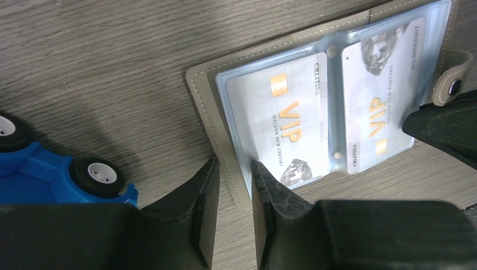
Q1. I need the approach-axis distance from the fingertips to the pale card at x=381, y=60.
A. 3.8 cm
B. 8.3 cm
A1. A. 3.8 cm

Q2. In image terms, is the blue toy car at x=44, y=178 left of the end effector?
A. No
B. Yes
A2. B. Yes

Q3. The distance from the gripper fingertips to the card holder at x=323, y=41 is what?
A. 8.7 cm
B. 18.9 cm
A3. A. 8.7 cm

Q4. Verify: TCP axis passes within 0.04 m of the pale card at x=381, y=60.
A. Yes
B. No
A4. B. No

